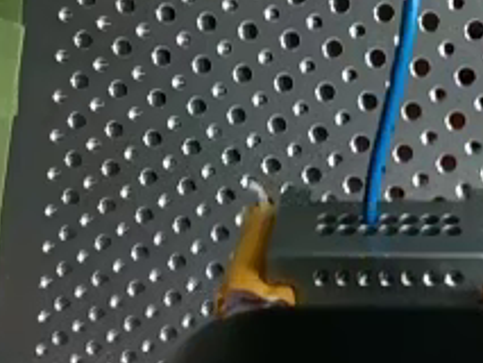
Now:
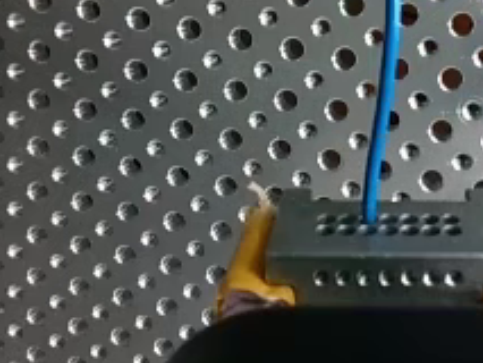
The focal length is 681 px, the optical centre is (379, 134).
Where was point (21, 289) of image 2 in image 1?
out of view
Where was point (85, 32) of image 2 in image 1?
[186, 164]
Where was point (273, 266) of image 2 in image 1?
on the gripper
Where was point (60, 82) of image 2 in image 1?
[163, 202]
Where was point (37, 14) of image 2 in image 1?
[149, 149]
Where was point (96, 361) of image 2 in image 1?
out of view
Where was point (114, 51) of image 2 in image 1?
[209, 180]
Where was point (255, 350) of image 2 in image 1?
on the gripper
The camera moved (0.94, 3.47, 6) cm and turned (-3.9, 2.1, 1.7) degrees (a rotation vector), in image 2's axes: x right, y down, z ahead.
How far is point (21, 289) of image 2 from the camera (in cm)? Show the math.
Match in image 1: out of view, so can't triangulate
Depth by eye ≈ 30.7 cm
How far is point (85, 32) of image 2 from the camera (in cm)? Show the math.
Match in image 1: (186, 164)
Lens distortion: small
Without the rotation = (186, 164) rotated by (3.9, -2.1, -1.7) degrees = (159, 124)
Shift in y = 124 − 32 = 92 px
Pixels from centre = 124 − 134 = -10 px
Depth = (focal length × move down − pixels from centre × move ahead) / shift = (681 × 3.47 − (-10) × 6) / 92 = (2363.07 − (-60)) / 92 = 2423.07 / 92 = 26.3 cm
